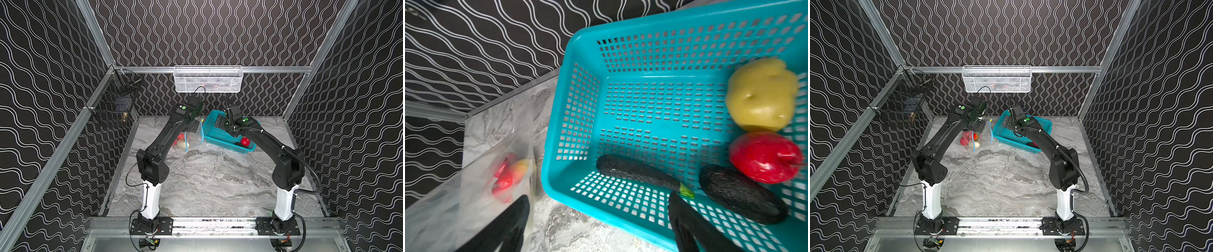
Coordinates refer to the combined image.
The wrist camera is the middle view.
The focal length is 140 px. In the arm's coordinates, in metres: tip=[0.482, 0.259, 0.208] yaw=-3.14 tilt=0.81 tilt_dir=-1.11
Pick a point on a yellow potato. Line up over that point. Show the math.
Yellow potato: pixel (762, 93)
Where the gripper would land: (638, 176)
Gap right in the image ≈ 0.162 m
Gap up in the image ≈ 0.099 m
Image right, in the arm's axes = (cos(yaw), sin(yaw)) = (cos(-3.14), sin(-3.14)) = (-1.000, -0.002)
Image up, in the arm's axes = (-sin(yaw), cos(yaw)) = (0.002, -1.000)
Move = gap right · image right + gap up · image up = 0.162 · (-1.000, -0.002) + 0.099 · (0.002, -1.000) = (-0.162, -0.099) m
New position = tip + move = (0.482, 0.259) + (-0.162, -0.099) = (0.320, 0.160) m
Length of the move = √((-0.162)² + (-0.099)²) = 0.190 m
Lined up already (within 0.02 m)? 0.190 ≥ 0.02, so no
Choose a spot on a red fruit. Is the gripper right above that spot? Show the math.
Red fruit: pixel (765, 157)
Where the gripper would land: (638, 176)
Gap right in the image ≈ 0.151 m
Gap up in the image ≈ 0.027 m
Image right, in the arm's axes = (cos(yaw), sin(yaw)) = (cos(-3.14), sin(-3.14)) = (-1.000, -0.002)
Image up, in the arm's axes = (-sin(yaw), cos(yaw)) = (0.002, -1.000)
Move = gap right · image right + gap up · image up = 0.151 · (-1.000, -0.002) + 0.027 · (0.002, -1.000) = (-0.151, -0.027) m
New position = tip + move = (0.482, 0.259) + (-0.151, -0.027) = (0.331, 0.232) m
Length of the move = √((-0.151)² + (-0.027)²) = 0.153 m
Lined up (within 0.02 m)? 0.153 ≥ 0.02, so no
